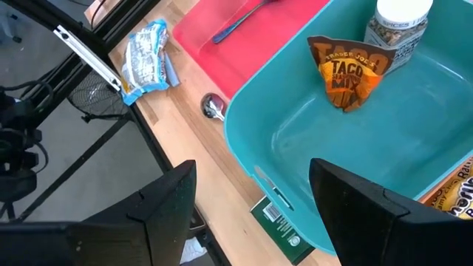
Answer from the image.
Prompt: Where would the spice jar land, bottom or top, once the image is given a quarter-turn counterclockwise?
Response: top

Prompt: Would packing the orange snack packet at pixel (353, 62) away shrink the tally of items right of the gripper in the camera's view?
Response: yes

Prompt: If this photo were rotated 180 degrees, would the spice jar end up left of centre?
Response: yes

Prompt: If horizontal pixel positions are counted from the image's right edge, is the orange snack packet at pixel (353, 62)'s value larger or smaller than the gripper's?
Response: smaller

